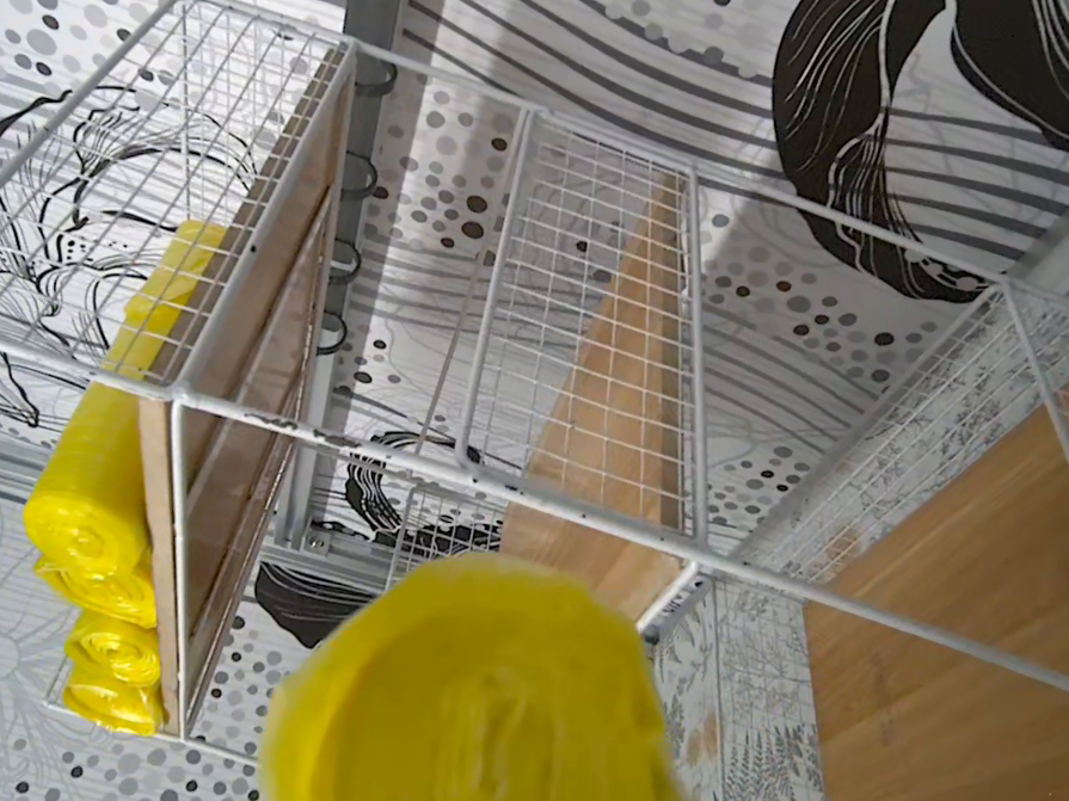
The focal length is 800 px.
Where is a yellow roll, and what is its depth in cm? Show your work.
Location: (105, 641)
Edges: (74, 629), (159, 667)
Apparent span = sqrt((159 - 74)^2 + (667 - 629)^2) = 93 px
Actual span ≈ 4.1 cm
Distance = focal length * actual span / apparent span = 800 * 4.1 / 93 = 35.3 cm
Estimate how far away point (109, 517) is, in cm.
27.7
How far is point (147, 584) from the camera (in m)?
0.34
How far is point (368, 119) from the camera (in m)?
0.52
